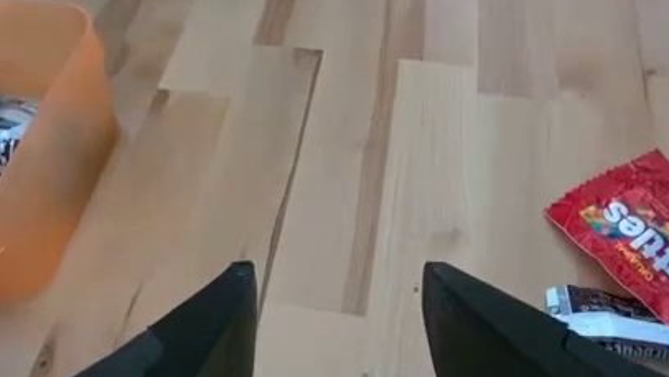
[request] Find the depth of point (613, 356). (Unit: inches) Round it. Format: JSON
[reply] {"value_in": 3}
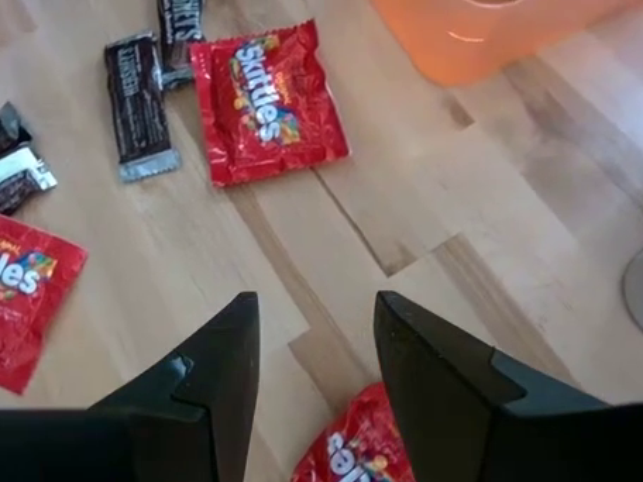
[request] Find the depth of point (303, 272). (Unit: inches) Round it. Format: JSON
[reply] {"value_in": 9}
